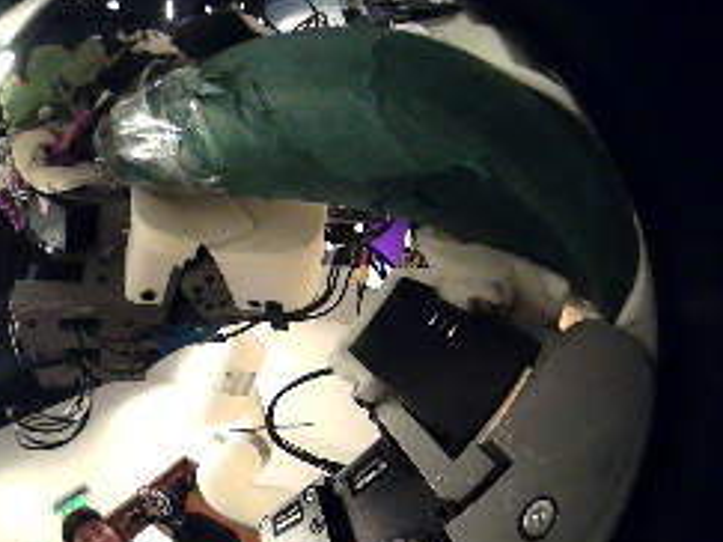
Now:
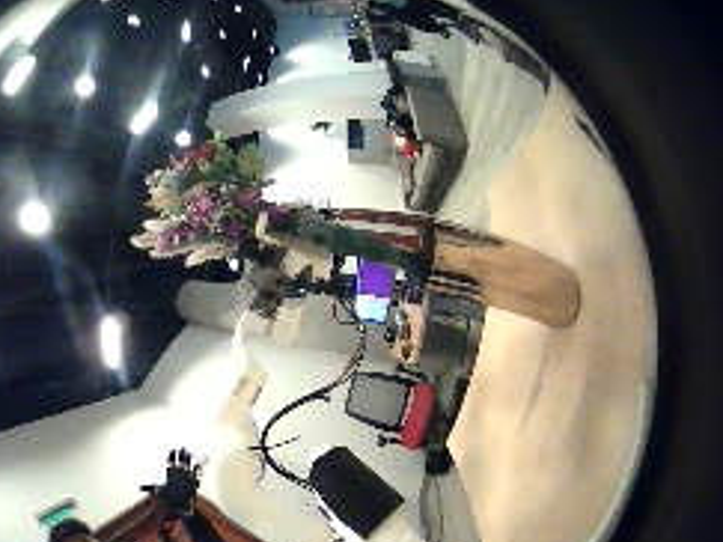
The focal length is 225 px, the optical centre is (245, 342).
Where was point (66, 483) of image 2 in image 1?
[76, 470]
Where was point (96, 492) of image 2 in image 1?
[106, 477]
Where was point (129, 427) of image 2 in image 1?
[135, 409]
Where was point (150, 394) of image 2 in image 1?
[155, 374]
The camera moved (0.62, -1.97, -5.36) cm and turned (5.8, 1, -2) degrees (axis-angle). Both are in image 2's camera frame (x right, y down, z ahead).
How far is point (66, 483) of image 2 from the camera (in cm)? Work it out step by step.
Same point in image 1: (76, 470)
Lens distortion: too large to triangulate
Depth ≈ 146.4 cm
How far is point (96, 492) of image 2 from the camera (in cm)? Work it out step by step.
Same point in image 1: (106, 477)
Lens distortion: too large to triangulate
Depth ≈ 145.4 cm
